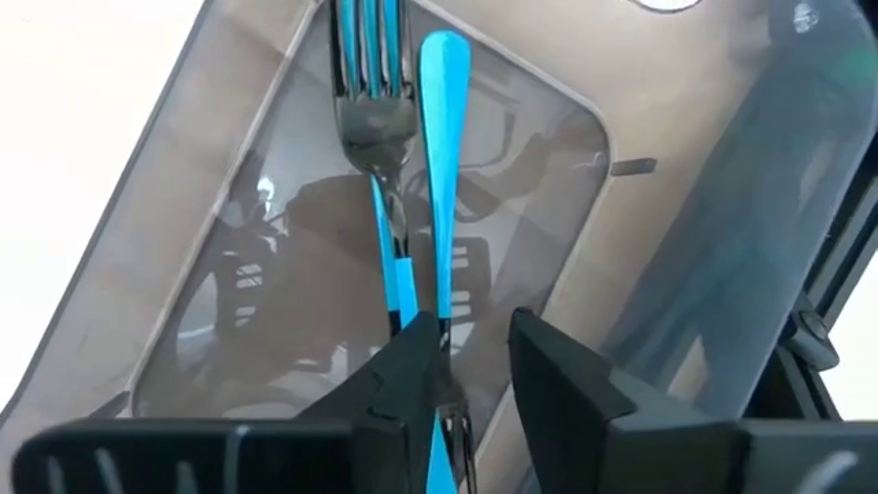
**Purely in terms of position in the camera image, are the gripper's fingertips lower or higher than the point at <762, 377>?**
higher

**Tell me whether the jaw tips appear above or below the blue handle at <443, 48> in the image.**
below

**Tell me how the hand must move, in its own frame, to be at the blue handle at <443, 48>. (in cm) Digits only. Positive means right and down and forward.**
(-0.8, -6.6, 6.2)

